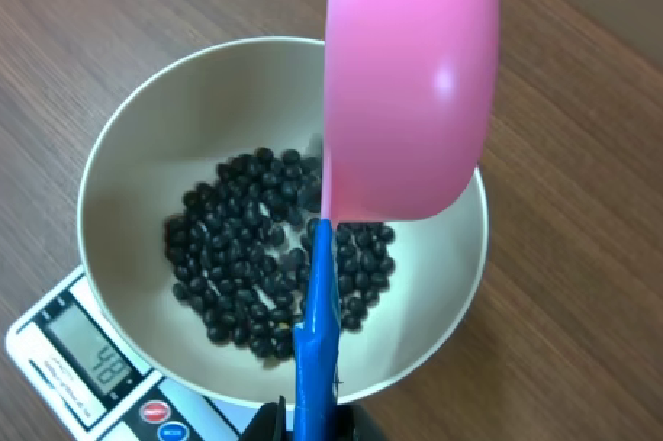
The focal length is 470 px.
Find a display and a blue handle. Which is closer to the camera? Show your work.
Display: pixel (93, 351), depth ≈ 24.8 cm
Blue handle: pixel (318, 334), depth ≈ 8.1 cm
Compare the depths: 8.1 < 24.8
Answer: blue handle
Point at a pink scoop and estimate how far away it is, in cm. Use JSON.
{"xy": [412, 42], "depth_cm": 9.6}
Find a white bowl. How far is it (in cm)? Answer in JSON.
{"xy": [228, 102], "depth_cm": 24.0}
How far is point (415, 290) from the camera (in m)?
0.234
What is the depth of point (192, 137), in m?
0.241
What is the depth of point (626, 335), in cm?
29.2
